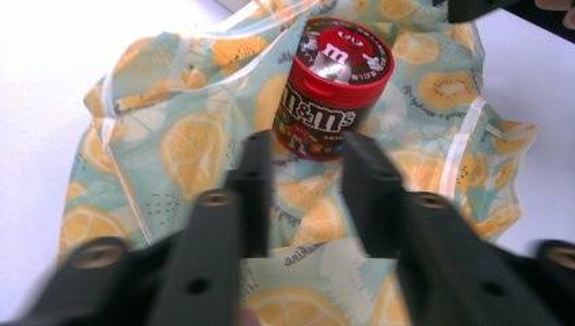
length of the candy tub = 90 millimeters
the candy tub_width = 51 millimeters
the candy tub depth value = 156 millimeters
